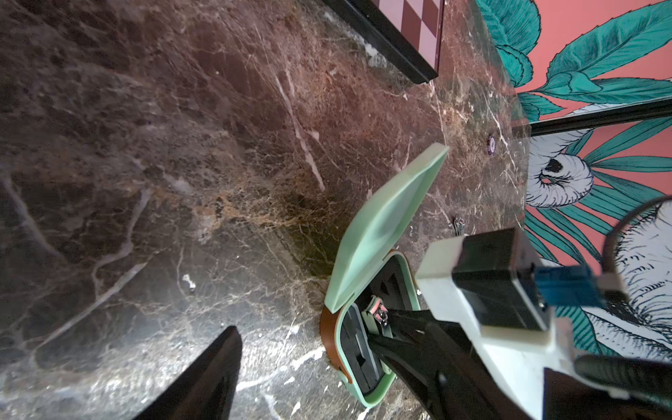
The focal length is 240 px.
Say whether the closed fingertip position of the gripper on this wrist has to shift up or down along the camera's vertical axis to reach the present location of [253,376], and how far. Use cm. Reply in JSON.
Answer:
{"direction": "down", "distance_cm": 5.7}

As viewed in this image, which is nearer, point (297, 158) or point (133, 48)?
point (133, 48)

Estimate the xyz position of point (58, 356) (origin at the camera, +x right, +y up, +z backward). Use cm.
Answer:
(-11.6, -6.1, -10.0)

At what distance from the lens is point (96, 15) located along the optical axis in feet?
0.347

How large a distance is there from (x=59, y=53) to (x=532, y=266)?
21.3 cm

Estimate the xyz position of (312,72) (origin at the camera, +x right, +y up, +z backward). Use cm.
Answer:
(-1.4, 9.5, -18.3)

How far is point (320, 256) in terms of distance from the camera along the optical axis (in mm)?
191

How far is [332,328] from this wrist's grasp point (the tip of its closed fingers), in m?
0.094

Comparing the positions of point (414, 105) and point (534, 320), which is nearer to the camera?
point (534, 320)

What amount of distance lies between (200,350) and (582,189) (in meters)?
0.909

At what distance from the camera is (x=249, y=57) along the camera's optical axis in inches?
5.96

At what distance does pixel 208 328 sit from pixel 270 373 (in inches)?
2.26

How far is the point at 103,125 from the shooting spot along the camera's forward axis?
0.108 m

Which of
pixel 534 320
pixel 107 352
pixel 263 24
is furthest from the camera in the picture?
pixel 263 24

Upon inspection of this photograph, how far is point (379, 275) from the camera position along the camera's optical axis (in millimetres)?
218

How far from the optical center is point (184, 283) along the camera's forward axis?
0.427ft

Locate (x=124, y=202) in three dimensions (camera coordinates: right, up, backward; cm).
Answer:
(-9.9, 0.1, -11.3)

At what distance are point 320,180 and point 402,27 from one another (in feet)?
0.499

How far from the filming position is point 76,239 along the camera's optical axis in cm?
10.3

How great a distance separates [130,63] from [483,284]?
0.604 feet

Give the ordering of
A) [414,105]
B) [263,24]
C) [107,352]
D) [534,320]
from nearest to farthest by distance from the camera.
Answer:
[534,320]
[107,352]
[263,24]
[414,105]

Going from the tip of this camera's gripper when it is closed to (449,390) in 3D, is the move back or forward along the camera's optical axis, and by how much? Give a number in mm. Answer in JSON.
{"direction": "back", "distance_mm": 18}

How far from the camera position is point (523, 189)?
0.647 metres

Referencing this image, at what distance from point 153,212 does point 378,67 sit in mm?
223

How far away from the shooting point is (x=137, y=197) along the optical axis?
0.116 metres

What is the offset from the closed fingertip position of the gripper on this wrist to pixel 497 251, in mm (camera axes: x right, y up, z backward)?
(68, 32, -1)

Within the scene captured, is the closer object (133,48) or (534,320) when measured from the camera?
(534,320)
